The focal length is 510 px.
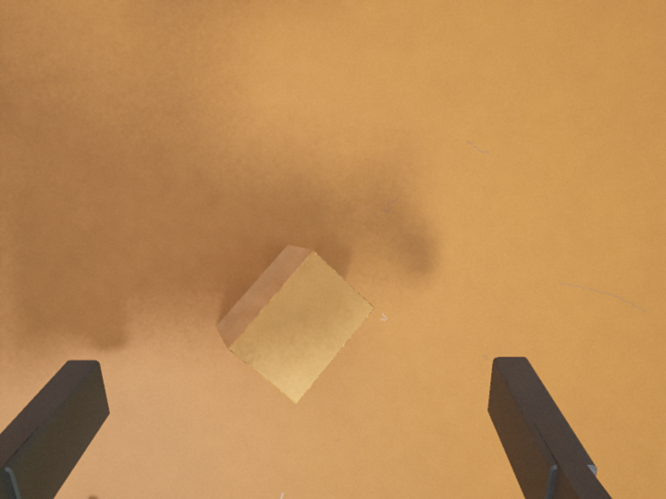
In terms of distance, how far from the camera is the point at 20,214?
6.41 inches

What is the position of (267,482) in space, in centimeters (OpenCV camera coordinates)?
(-2.5, 9.0, 19.5)

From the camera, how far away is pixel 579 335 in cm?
24.2

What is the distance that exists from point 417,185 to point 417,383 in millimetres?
83

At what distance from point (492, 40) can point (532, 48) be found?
0.068 ft

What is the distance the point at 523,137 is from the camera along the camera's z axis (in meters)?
0.22

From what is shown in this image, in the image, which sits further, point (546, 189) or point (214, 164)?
point (546, 189)

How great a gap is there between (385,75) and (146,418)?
0.16m

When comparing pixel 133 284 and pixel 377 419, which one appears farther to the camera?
pixel 377 419

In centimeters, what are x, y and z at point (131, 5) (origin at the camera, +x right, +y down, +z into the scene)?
(-6.7, -8.2, 17.0)

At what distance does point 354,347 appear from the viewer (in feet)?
0.67

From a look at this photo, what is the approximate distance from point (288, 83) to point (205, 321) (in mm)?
93

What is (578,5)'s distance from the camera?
0.23 m

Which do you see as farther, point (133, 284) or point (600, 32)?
point (600, 32)

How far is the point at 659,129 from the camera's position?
250 mm

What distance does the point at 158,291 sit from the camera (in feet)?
0.58

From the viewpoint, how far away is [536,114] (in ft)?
0.74
